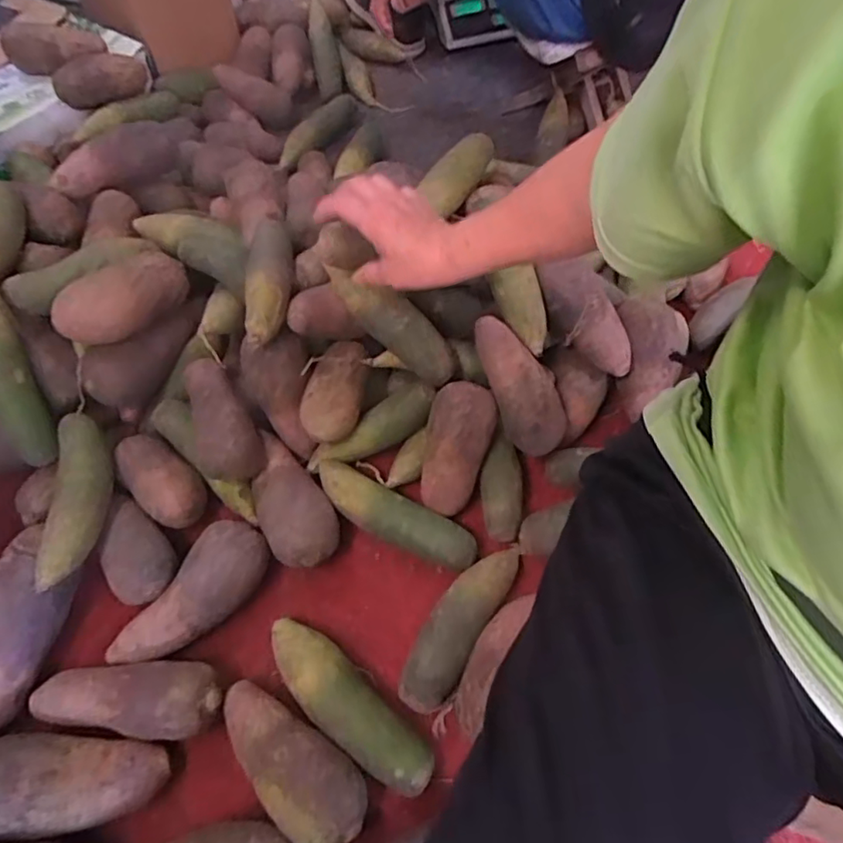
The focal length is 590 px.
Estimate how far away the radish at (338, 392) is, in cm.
69.3
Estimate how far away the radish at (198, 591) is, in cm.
61.8
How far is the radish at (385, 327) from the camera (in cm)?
64.7
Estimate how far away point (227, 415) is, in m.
0.652
